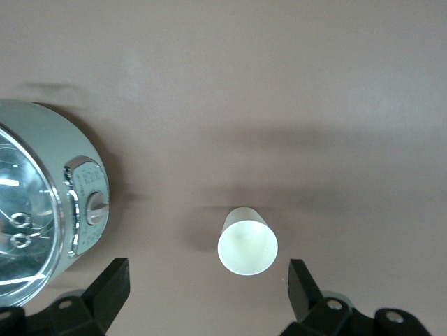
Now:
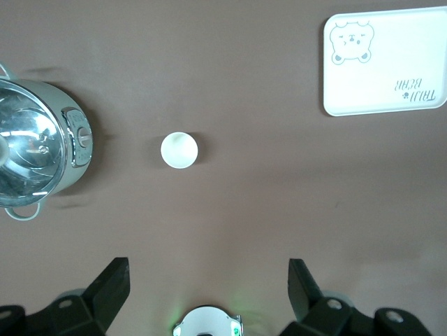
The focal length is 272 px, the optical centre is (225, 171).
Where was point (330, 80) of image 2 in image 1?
out of view
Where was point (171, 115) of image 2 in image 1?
[233, 178]
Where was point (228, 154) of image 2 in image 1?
[308, 245]
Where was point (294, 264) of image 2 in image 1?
on the gripper
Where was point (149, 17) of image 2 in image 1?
[225, 27]
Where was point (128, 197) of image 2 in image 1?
[148, 286]
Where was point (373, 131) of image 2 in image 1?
out of view
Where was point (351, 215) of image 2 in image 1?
out of view
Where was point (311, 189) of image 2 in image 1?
[419, 309]
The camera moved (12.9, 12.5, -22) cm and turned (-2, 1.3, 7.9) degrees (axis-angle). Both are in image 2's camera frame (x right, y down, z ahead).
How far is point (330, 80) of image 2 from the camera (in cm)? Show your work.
Match in image 1: out of view, so can't triangulate
Depth by eye ≈ 63.0 cm
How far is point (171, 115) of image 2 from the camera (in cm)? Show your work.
Match in image 1: (233, 178)
Lens distortion: small
Corrected for the turn = (233, 178) rotated by (2, -1.3, -7.9) degrees = (227, 168)
Disparity in x = 227 - 171 = 56 px
Pixels from centre = 227 - 225 = 2 px
Depth = (focal length × move right - pixels from centre × move ahead) / disparity = (272 × 12.9 - 2 × (-22)) / 56 = (3508.8 - (-44)) / 56 = 3552.8 / 56 = 63.4 cm
